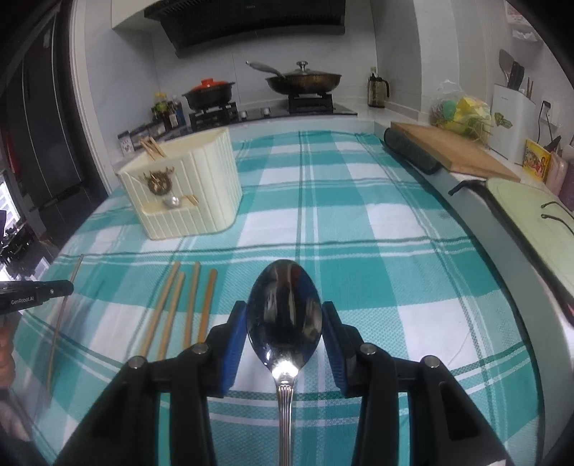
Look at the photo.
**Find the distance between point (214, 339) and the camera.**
~79 mm

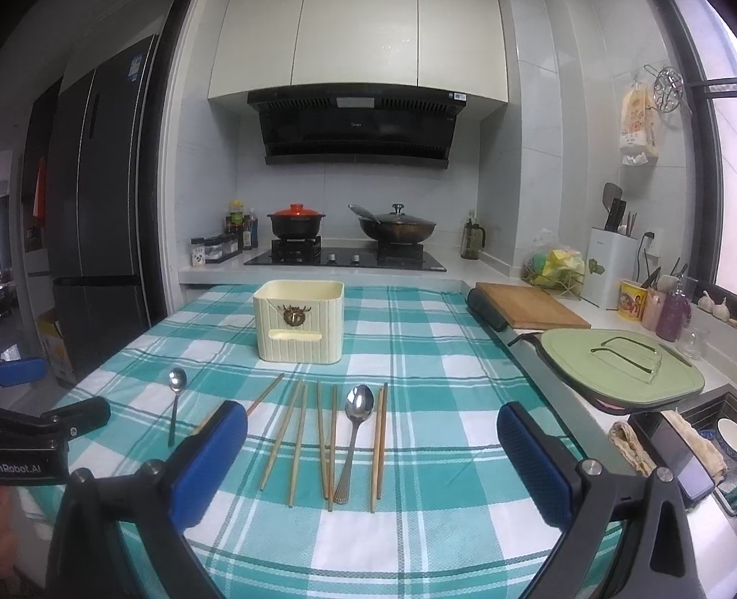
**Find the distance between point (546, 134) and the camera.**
~860 mm

